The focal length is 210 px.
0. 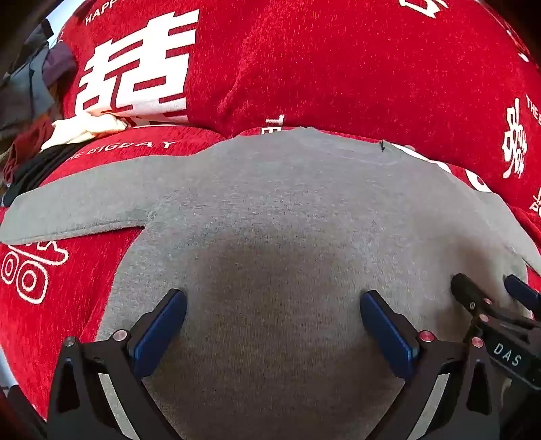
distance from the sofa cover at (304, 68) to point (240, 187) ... 22.6 cm
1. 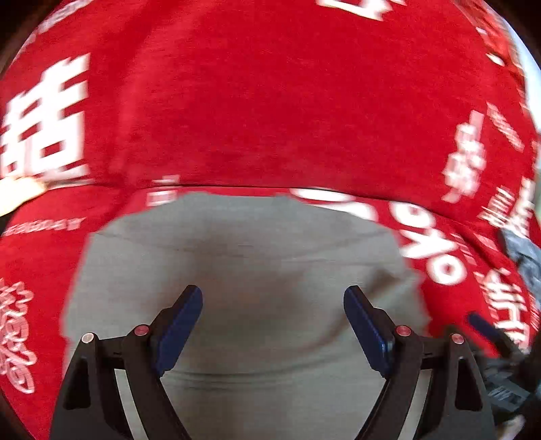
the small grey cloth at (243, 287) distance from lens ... 23.3 cm
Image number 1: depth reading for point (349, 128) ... 25.0 cm
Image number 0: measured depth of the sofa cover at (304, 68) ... 24.5 cm
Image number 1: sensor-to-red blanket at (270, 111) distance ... 23.1 cm
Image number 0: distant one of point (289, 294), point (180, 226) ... point (180, 226)
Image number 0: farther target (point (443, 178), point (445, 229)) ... point (443, 178)
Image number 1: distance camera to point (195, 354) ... 17.9 cm
